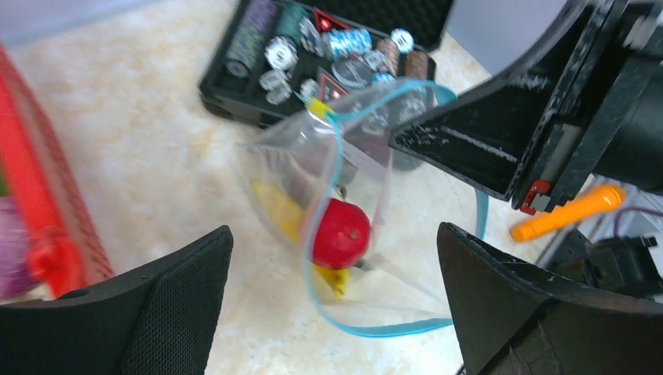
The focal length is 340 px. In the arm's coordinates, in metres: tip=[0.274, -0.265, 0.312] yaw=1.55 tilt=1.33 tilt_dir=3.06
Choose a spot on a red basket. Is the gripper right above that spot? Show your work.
Red basket: pixel (67, 261)
Where the gripper would land: (278, 307)
Error right in the image ~ -0.124 m
Error up in the image ~ -0.010 m (measured in the arm's xy plane; from this camera angle, the point appears above the landing spot)
Image right, in the arm's axes = (cos(yaw), sin(yaw)) = (cos(1.55), sin(1.55)) = (0.021, 1.000)
Image up, in the arm's axes = (-sin(yaw), cos(yaw)) = (-1.000, 0.021)
Move = error right * image right + error up * image up = -0.124 * (0.021, 1.000) + (-0.010) * (-1.000, 0.021) = (0.007, -0.124) m
Target = tip + move = (0.274, -0.265) + (0.007, -0.124) = (0.281, -0.389) m
Length of the move = sqrt(0.007**2 + (-0.124)**2) = 0.124 m
Lined up (within 0.02 m)? 0.124 >= 0.02, so no
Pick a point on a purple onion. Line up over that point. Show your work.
Purple onion: pixel (17, 283)
Where the gripper would land: (278, 307)
Error right in the image ~ -0.189 m
Error up in the image ~ -0.008 m (measured in the arm's xy plane; from this camera angle, the point appears above the landing spot)
Image right, in the arm's axes = (cos(yaw), sin(yaw)) = (cos(1.55), sin(1.55)) = (0.021, 1.000)
Image up, in the arm's axes = (-sin(yaw), cos(yaw)) = (-1.000, 0.021)
Move = error right * image right + error up * image up = -0.189 * (0.021, 1.000) + (-0.008) * (-1.000, 0.021) = (0.004, -0.189) m
Target = tip + move = (0.274, -0.265) + (0.004, -0.189) = (0.278, -0.454) m
Length of the move = sqrt(0.004**2 + (-0.189)**2) = 0.189 m
Already lined up (within 0.02 m)? 0.189 >= 0.02, so no
